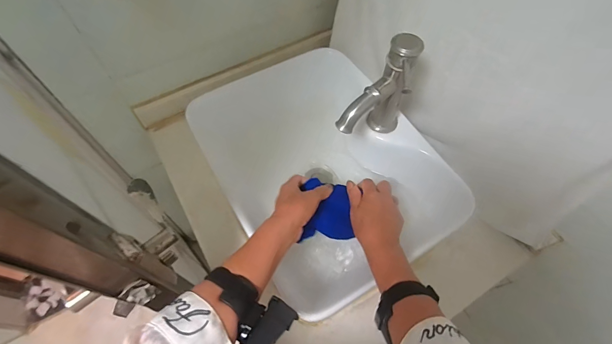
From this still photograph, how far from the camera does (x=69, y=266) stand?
309mm

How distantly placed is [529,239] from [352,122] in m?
0.427

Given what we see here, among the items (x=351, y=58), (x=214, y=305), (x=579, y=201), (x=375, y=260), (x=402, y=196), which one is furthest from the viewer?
(x=351, y=58)

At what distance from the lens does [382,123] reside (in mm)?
600

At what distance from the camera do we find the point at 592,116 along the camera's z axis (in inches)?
17.30

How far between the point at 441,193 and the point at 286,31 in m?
0.548

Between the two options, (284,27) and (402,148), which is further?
(284,27)

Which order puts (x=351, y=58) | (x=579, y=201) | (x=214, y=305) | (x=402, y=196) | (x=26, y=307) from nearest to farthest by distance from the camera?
(x=214, y=305) < (x=579, y=201) < (x=402, y=196) < (x=351, y=58) < (x=26, y=307)

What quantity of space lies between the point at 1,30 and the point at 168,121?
0.330 meters

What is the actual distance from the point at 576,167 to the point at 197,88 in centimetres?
74.9

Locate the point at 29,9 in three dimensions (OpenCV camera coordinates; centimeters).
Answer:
(-41.5, -24.3, 48.0)

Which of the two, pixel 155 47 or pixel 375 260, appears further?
pixel 155 47

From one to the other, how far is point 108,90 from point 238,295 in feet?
1.727

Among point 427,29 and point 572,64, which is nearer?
point 572,64

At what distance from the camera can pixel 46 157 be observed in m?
0.374

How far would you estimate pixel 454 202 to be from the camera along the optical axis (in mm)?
565

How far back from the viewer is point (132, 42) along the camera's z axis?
60.7cm

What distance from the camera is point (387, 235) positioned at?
0.460 metres

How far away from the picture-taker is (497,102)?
54.2cm

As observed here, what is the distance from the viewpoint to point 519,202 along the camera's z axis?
589 mm

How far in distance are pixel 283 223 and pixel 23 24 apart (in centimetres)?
50.2

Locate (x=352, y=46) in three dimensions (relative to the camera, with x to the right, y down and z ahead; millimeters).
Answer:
(112, -301, 771)

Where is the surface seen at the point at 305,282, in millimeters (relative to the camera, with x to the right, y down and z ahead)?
(0, 191, 551)
